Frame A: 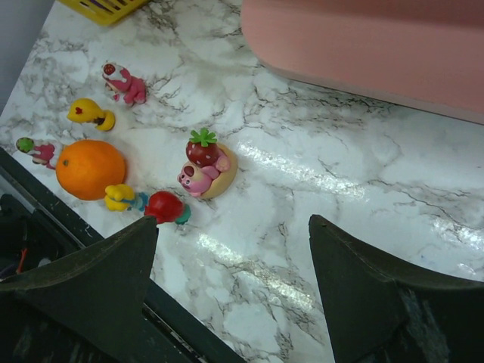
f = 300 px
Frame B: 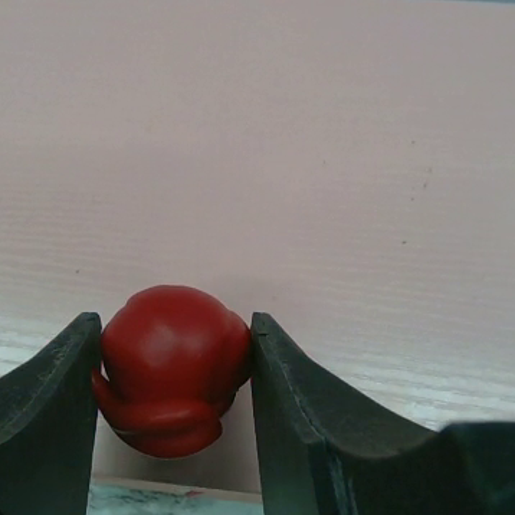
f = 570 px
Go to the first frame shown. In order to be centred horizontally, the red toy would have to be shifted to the right.
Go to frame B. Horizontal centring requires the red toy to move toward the right.
